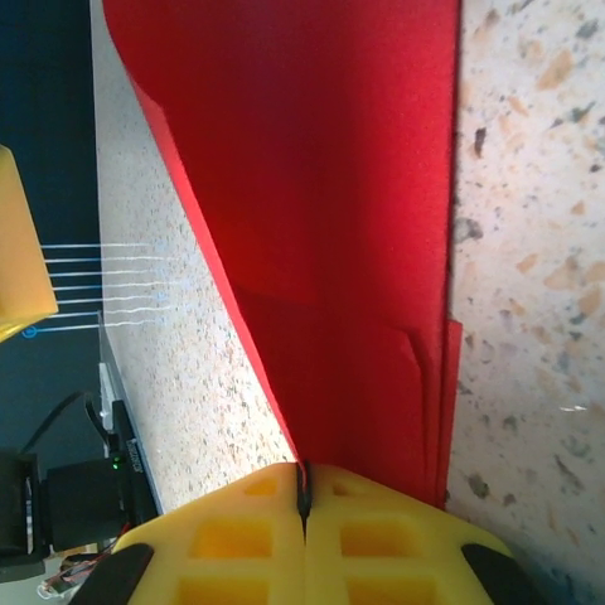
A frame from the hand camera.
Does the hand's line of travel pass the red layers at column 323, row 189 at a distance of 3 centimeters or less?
No
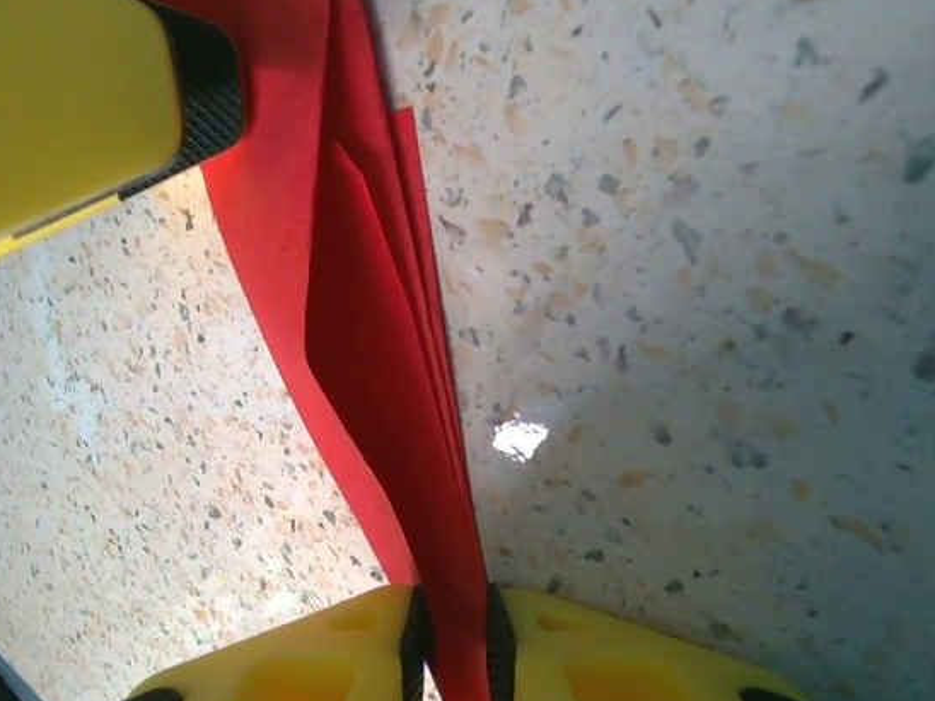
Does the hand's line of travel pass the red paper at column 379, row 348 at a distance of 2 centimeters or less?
No
